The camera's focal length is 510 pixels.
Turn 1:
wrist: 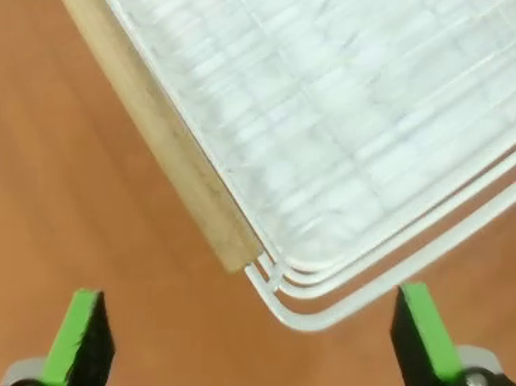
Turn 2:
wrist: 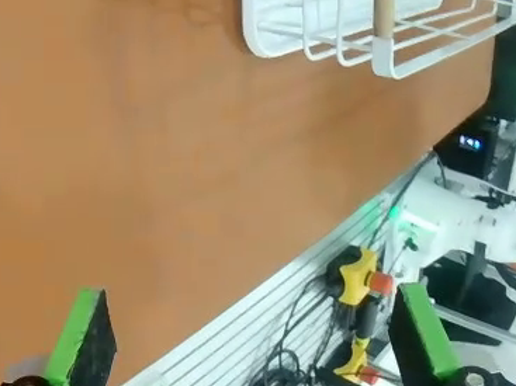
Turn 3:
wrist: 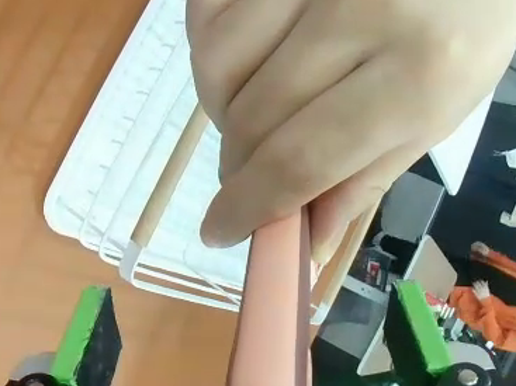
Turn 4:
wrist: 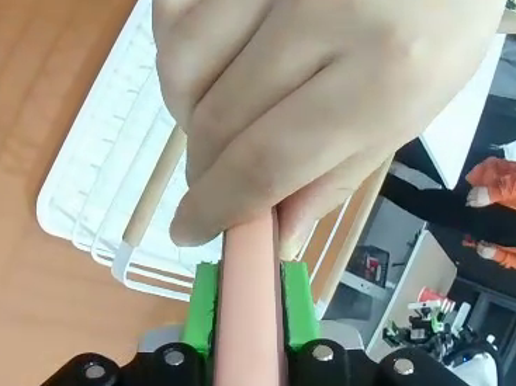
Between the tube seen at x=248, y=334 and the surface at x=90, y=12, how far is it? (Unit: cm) Roughly 37.9 centimetres in a straight line.
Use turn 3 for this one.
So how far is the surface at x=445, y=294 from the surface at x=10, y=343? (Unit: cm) Around 250.4 centimetres, point to point.
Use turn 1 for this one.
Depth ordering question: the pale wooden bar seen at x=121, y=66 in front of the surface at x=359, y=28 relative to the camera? Yes
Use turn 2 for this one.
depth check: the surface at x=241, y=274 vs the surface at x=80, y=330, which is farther The surface at x=241, y=274 is farther.
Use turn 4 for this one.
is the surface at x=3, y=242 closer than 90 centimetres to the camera Yes
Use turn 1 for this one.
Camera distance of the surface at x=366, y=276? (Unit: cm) Somewhere near 29.8 centimetres.
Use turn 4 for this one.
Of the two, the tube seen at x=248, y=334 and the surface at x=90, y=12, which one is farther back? The farther one is the surface at x=90, y=12.
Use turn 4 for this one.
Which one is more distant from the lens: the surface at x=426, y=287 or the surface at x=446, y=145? I think the surface at x=426, y=287.
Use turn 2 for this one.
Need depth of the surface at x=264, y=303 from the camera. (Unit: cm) 72.9 centimetres, roughly.
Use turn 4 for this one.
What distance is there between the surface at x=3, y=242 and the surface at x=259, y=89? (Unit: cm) It's about 35.7 centimetres.
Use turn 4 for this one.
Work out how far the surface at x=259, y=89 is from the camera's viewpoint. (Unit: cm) Roughly 15.3 centimetres from the viewpoint.
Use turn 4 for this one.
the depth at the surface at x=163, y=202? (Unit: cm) It's 56.8 centimetres away.
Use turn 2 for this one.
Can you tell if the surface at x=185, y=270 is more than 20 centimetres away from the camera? Yes
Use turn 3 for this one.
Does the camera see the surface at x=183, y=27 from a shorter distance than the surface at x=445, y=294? Yes
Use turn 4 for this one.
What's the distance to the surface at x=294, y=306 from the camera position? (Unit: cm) About 12.8 centimetres from the camera.
